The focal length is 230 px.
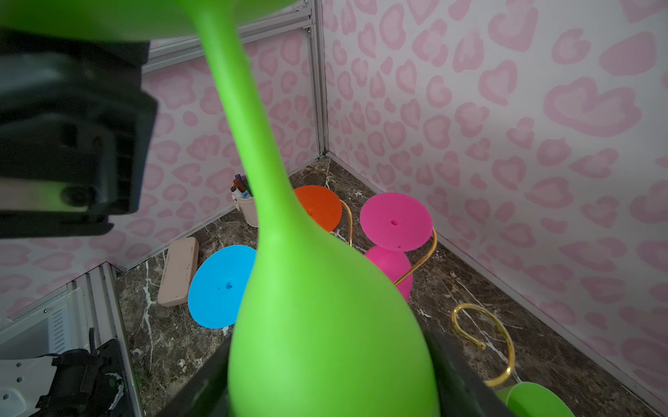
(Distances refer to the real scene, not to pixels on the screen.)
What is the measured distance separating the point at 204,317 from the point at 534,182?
0.54m

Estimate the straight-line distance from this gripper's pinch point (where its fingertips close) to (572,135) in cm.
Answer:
47.5

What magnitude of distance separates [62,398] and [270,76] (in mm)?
711

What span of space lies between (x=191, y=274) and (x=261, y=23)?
579 millimetres

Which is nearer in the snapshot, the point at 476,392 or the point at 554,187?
the point at 476,392

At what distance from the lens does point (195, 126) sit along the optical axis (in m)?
0.59

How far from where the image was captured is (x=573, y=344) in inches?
18.97

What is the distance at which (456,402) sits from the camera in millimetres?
71

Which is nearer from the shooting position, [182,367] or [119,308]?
[182,367]

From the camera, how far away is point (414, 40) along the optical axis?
46.6cm

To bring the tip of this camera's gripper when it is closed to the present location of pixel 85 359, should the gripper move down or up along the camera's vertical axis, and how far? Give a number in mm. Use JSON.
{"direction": "down", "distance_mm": 180}

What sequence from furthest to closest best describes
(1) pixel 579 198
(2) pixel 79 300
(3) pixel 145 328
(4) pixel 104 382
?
(2) pixel 79 300
(3) pixel 145 328
(4) pixel 104 382
(1) pixel 579 198

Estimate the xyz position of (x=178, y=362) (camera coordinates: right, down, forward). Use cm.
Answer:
(-31.5, 29.3, 47.8)

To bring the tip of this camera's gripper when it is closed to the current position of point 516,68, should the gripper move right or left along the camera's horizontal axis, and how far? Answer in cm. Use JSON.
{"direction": "right", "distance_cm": 29.2}

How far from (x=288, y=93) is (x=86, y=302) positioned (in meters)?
0.72

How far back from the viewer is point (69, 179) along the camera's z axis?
81 millimetres

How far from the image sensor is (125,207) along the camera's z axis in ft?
0.31

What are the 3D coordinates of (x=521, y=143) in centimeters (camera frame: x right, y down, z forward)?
(33.3, -11.0, 41.0)

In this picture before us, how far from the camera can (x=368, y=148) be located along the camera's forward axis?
0.73 m

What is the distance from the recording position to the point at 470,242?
595 mm

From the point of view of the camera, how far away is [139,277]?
0.60 meters

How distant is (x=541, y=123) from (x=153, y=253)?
3.154ft

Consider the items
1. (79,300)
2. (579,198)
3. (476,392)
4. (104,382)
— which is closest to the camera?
(476,392)

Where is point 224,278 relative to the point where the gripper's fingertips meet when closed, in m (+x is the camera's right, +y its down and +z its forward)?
(-0.106, 0.013, 0.137)

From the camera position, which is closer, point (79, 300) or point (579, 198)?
point (579, 198)

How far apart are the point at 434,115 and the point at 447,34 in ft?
0.45

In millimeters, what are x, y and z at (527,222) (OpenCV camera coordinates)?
(389, 24, 465)
